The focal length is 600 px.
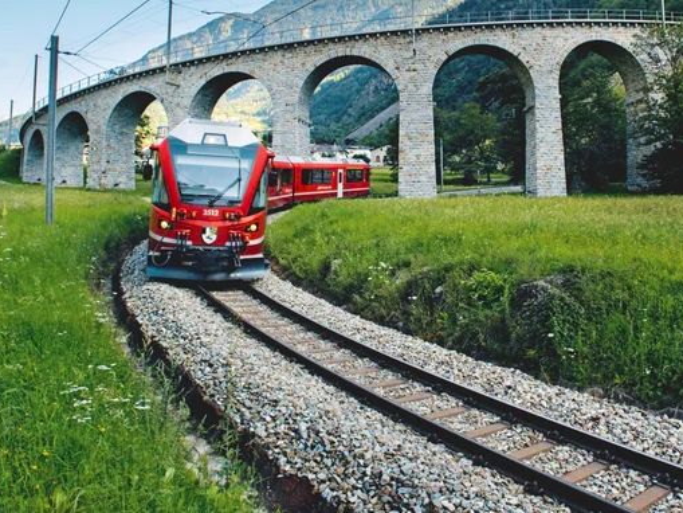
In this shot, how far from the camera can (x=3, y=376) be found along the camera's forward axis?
554 centimetres

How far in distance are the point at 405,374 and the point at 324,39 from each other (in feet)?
102

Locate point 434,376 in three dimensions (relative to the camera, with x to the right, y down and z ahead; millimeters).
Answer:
(1101, 1416, 7018)

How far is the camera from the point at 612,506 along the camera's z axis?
13.4 ft

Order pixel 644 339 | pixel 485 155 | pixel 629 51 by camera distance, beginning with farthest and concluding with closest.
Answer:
1. pixel 485 155
2. pixel 629 51
3. pixel 644 339

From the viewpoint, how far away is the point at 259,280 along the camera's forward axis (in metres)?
13.7

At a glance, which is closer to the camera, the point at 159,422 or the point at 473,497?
the point at 473,497

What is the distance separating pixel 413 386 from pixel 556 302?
2515 mm

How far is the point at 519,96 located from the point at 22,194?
97.1 feet

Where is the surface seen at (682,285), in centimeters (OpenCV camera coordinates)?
(456, 39, 757)

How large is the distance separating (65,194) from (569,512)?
3463 cm

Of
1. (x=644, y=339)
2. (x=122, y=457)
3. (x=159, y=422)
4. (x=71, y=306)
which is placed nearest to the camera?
(x=122, y=457)

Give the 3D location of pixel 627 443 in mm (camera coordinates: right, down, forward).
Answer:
(2691, 1767, 5386)

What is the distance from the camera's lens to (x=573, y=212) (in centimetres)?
1670

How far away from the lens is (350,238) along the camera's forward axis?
49.3 ft

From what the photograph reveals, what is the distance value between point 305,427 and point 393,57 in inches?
1215

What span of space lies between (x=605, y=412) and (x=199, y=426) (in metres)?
4.17

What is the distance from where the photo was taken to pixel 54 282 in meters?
10.6

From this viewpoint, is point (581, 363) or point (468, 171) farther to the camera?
point (468, 171)

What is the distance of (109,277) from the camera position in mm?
14128

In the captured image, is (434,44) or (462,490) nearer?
(462,490)

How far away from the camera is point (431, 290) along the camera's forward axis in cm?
1039

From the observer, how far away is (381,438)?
5337 mm
